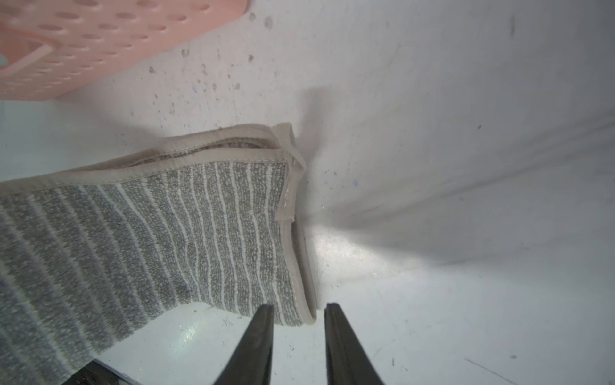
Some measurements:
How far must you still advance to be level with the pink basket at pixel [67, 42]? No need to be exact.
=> roughly 3 in
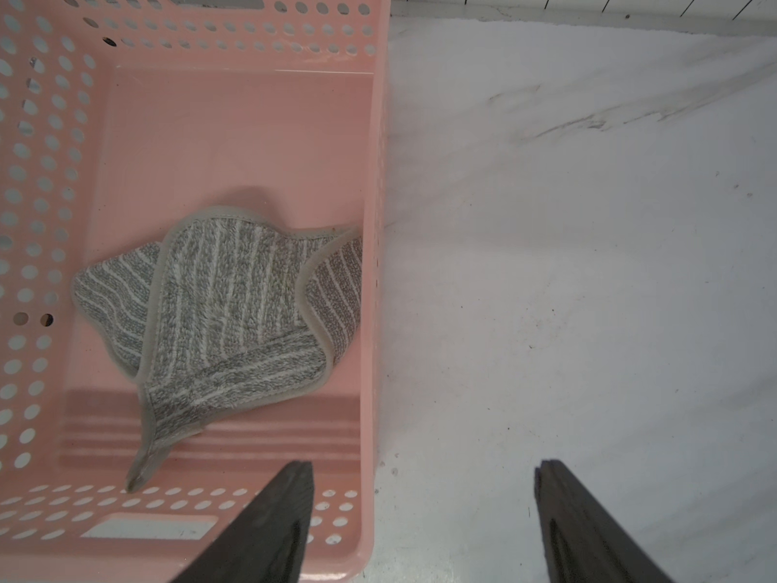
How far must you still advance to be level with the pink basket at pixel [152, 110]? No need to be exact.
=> roughly 10 in
